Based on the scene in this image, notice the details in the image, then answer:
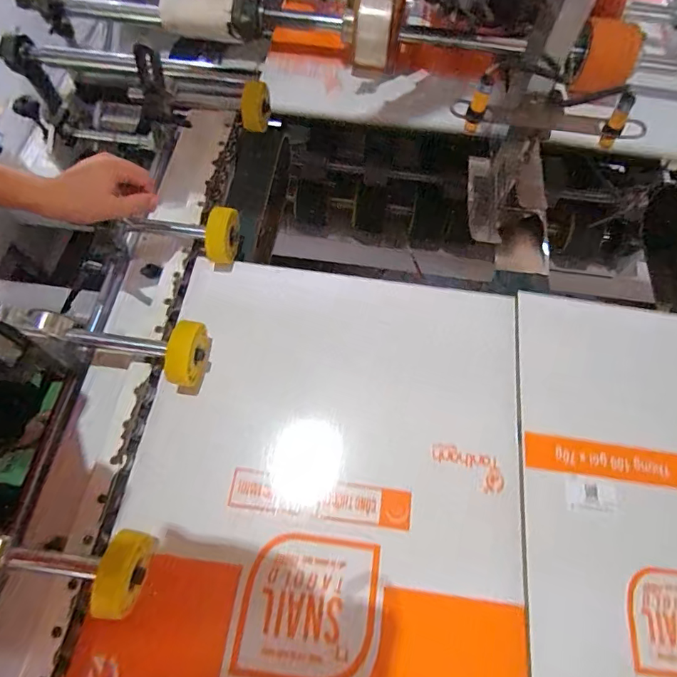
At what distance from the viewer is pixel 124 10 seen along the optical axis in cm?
104.6

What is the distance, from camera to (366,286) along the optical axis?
652 mm

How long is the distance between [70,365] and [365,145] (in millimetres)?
766

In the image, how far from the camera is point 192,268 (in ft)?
2.157

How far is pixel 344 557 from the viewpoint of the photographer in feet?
1.773

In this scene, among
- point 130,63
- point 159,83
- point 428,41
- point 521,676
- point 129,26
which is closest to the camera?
point 521,676

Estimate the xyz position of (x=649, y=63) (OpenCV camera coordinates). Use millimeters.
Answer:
(593, -525, 834)

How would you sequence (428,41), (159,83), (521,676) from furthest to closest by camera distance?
(428,41), (159,83), (521,676)

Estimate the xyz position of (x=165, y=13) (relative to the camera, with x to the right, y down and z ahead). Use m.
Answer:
(-0.307, -0.579, 0.798)

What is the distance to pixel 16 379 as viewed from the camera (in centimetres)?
61.1

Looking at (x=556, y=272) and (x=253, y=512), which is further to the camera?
(x=556, y=272)

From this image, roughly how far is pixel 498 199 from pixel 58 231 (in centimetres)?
120.0

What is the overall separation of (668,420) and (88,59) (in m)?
1.343

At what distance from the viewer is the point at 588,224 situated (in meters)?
1.133

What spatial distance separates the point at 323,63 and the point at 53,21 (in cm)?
68.9

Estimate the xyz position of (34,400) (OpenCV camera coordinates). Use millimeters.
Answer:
(-382, 75, 613)

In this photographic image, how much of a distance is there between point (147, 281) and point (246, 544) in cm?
38.4

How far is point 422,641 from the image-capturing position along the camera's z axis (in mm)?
509

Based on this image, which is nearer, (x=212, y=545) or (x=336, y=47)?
(x=212, y=545)

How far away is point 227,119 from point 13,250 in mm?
906

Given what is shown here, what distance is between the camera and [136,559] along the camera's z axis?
1.589 feet

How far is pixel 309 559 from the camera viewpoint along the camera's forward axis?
1.775ft

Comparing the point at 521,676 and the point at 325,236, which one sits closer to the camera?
the point at 521,676
